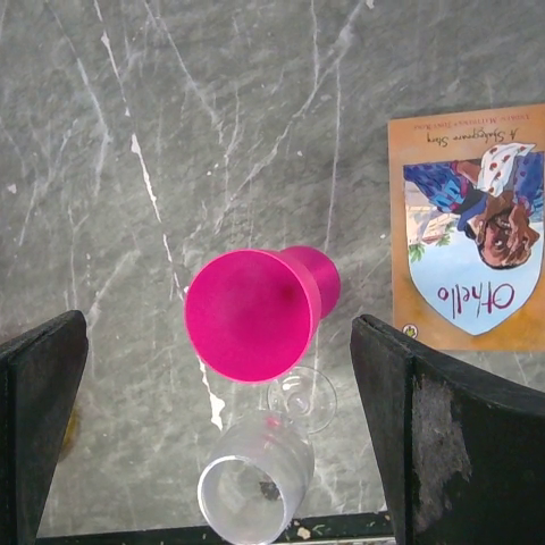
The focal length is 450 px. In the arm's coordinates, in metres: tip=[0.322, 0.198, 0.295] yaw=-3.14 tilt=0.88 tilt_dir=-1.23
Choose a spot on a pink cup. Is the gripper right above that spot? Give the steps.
Pink cup: at (256, 307)
Where the gripper would land: (309, 283)
Offset right in the picture: about -0.056 m
Offset up in the picture: about -0.027 m
Picture right, in the arm's axes = (cos(yaw), sin(yaw)) = (cos(-3.14), sin(-3.14)) = (-1.000, -0.002)
Picture up, in the arm's axes = (-sin(yaw), cos(yaw)) = (0.002, -1.000)
Move = offset right * picture right + offset up * picture up = -0.056 * (-1.000, -0.002) + (-0.027) * (0.002, -1.000) = (0.056, 0.027) m
Target = tip + move = (0.322, 0.198) + (0.056, 0.027) = (0.378, 0.225) m
Distance to move = sqrt(0.056^2 + 0.027^2) = 0.062 m
Lined up (within 0.02 m)? 0.062 >= 0.02, so no
